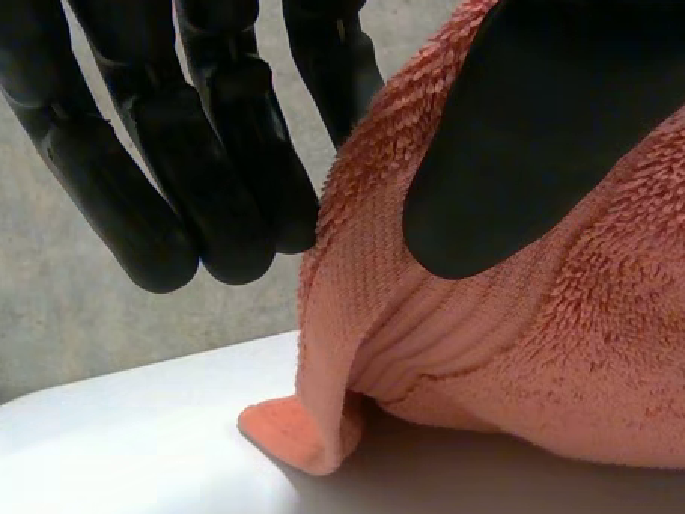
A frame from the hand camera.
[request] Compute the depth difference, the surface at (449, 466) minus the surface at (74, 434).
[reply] -0.139 m
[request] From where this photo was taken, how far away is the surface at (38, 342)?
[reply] 0.571 m
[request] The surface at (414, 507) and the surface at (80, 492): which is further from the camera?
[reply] the surface at (80, 492)
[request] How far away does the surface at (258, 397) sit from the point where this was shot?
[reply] 0.440 m
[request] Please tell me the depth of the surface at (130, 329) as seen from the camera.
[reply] 0.589 m
